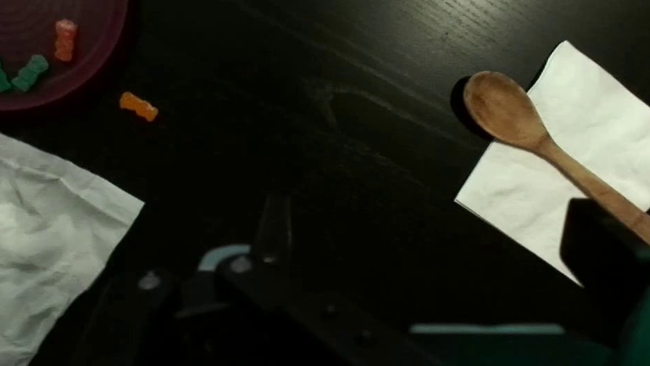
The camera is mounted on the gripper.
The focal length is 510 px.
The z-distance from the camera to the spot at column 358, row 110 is 422 mm.
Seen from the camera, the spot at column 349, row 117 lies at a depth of 422 mm.
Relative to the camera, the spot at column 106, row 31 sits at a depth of 379 mm.
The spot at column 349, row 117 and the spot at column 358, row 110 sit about 9 mm from each other.
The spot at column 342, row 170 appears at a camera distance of 431 mm.
